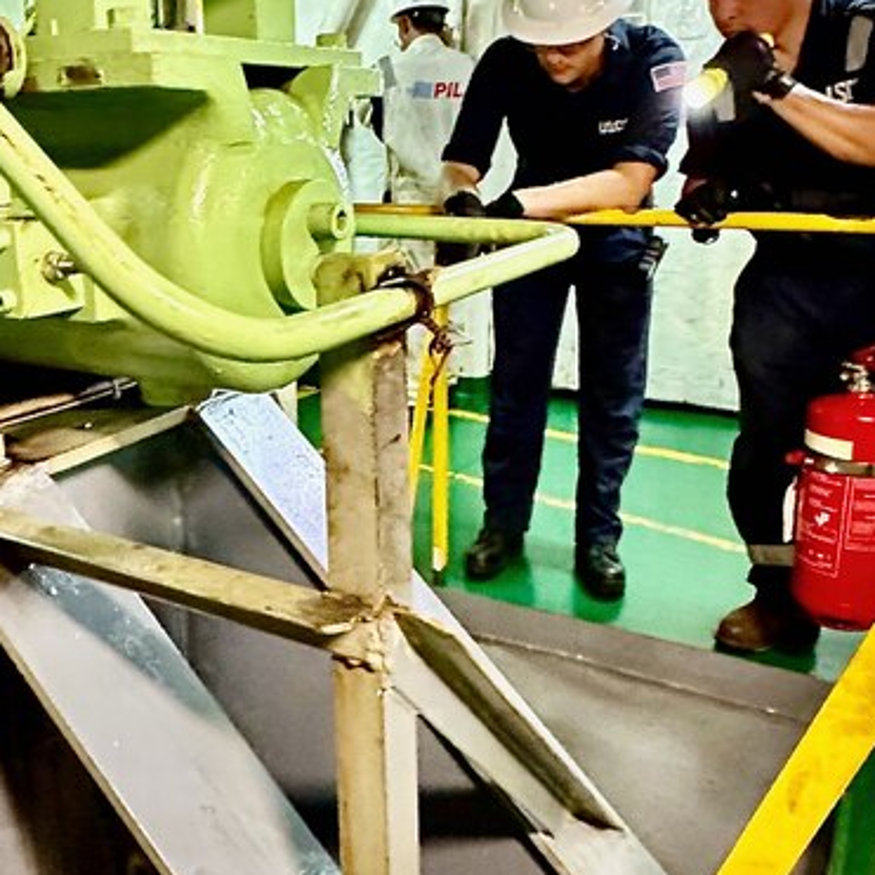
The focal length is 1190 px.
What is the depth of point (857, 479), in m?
2.42
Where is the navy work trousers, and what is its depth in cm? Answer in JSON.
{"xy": [805, 366], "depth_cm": 265.1}
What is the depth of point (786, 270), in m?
2.65
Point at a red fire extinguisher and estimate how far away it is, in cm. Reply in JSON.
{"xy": [852, 494], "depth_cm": 243.0}
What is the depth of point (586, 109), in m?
2.90
